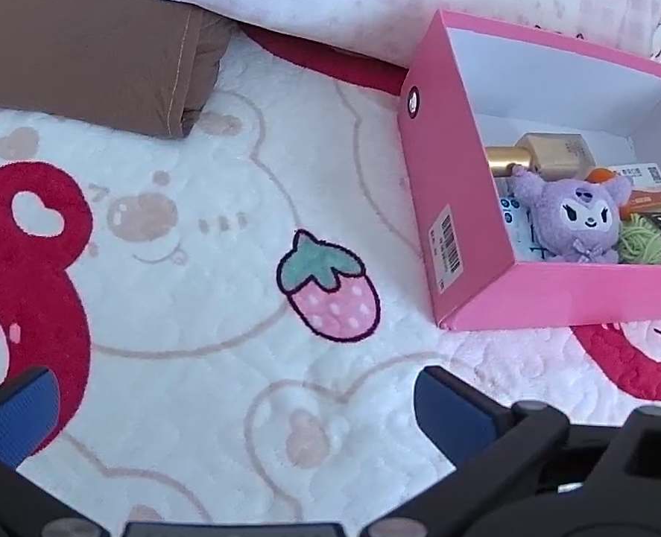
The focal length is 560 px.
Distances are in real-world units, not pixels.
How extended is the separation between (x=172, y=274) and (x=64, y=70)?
0.167m

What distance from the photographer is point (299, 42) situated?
45.1cm

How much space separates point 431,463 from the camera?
0.335m

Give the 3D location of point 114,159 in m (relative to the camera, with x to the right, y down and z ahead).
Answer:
(-0.153, -0.078, 0.370)

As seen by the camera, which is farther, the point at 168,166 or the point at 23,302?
the point at 168,166

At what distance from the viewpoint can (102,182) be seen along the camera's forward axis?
1.184ft

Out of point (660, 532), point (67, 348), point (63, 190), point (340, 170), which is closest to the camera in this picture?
point (660, 532)

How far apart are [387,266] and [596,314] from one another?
170mm

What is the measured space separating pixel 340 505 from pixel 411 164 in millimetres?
255

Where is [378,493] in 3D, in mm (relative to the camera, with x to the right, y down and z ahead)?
(33, 136, 318)

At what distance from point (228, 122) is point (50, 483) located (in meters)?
0.283

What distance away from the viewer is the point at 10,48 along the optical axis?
1.064 ft

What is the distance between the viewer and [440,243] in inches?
14.78

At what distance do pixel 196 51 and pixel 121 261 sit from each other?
168mm

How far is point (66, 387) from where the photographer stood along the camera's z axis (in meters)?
0.299

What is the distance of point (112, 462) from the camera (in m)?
0.287

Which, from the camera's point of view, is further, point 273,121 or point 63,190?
point 273,121

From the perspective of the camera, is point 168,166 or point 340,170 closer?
point 168,166

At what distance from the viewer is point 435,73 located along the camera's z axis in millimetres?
377

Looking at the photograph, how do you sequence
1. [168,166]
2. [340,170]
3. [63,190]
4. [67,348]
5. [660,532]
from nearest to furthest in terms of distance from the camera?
[660,532] < [67,348] < [63,190] < [168,166] < [340,170]

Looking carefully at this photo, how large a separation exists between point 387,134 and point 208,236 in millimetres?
172

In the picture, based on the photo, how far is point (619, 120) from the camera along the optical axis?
0.498m

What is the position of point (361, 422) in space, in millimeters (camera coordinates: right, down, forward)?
(21, 95, 336)
